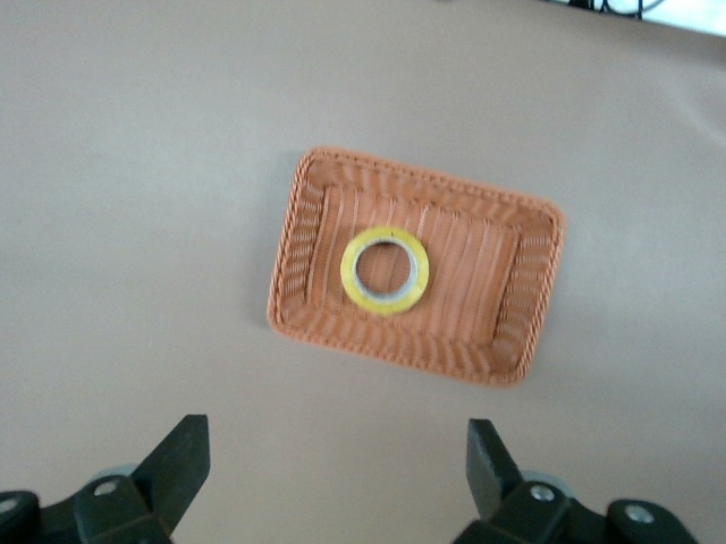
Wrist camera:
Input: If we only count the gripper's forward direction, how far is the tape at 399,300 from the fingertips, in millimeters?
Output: Approximately 439mm.
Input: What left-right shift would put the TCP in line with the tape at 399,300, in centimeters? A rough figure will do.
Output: 5cm to the right.
